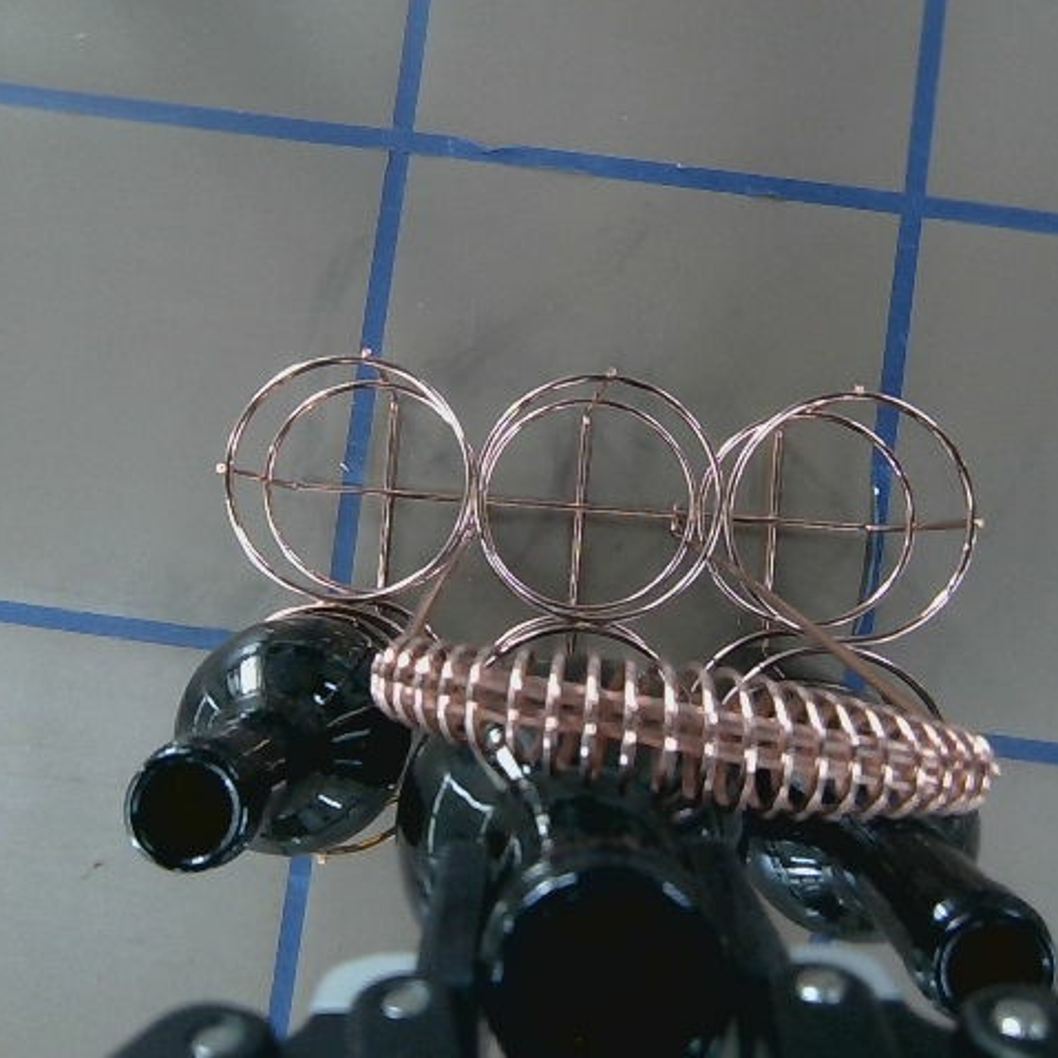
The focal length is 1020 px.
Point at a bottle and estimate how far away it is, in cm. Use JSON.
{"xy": [286, 760], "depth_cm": 24.1}
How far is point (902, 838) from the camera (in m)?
0.259
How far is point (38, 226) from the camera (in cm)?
47.4
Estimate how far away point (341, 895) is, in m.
0.469
